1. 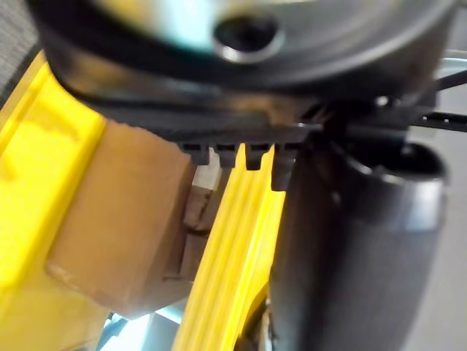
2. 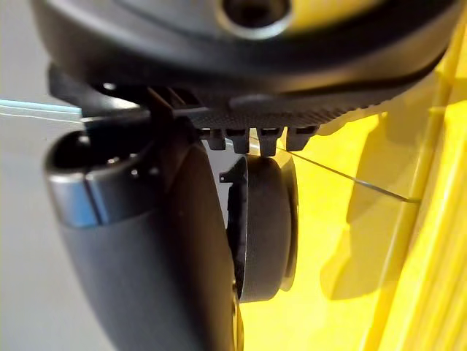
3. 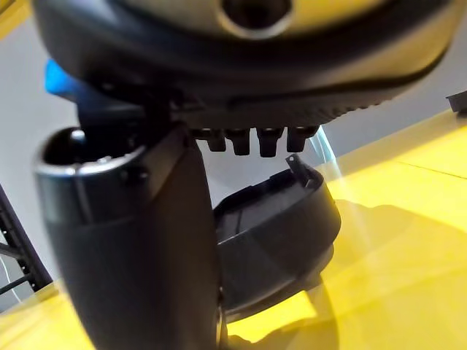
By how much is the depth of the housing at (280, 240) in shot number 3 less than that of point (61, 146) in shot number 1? 42.0 cm
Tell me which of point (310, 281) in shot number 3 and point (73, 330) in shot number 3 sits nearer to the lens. Point (310, 281) in shot number 3
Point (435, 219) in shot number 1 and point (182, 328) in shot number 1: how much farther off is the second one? 16.9 cm
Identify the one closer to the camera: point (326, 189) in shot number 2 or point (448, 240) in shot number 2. Point (448, 240) in shot number 2
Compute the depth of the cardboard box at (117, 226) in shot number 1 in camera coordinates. 52.2 cm
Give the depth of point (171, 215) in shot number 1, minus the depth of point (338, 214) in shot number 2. 34.7 cm
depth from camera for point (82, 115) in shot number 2 5.6 cm
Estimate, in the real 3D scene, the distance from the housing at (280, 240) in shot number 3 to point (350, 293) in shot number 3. 5.4 cm
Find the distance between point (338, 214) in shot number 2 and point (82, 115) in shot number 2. 14.6 cm
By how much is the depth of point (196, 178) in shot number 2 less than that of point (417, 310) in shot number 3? 3.7 cm
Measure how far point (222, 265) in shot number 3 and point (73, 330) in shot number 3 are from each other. 21.5 cm
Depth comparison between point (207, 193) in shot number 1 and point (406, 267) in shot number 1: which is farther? Point (207, 193) in shot number 1
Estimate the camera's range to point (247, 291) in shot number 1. 21.5 cm
